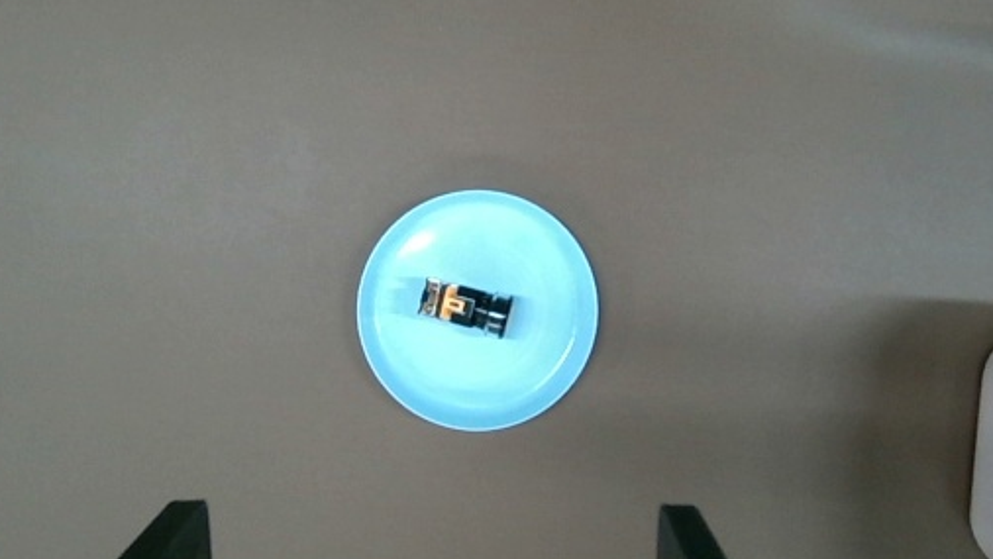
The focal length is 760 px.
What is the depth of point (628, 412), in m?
0.607
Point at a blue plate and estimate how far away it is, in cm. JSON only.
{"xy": [468, 379], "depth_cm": 60.2}
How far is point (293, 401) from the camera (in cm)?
60.7
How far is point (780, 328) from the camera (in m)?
0.607
